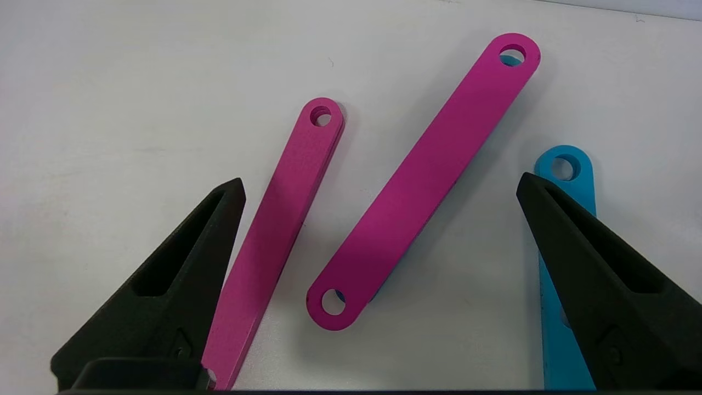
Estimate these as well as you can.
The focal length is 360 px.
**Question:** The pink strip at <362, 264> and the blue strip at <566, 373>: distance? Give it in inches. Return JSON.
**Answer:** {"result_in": 3.0}

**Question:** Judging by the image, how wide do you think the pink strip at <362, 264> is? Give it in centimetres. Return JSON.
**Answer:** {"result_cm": 2.0}

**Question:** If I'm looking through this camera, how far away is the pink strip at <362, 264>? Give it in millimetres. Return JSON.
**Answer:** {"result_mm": 127}

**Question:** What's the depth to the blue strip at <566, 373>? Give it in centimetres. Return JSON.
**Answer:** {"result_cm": 11.4}

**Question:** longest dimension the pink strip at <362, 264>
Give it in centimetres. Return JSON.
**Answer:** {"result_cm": 13.0}

